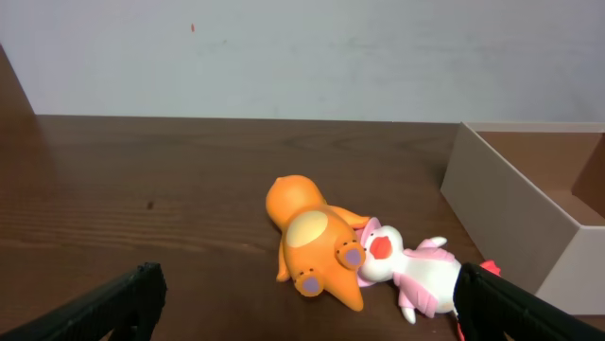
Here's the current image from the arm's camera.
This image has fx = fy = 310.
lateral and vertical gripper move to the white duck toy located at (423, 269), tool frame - Right by 99 millimeters, down by 115 millimeters.
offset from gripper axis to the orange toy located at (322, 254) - Right by 14 millimeters, down by 95 millimeters.
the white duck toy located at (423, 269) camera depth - 257 millimeters.
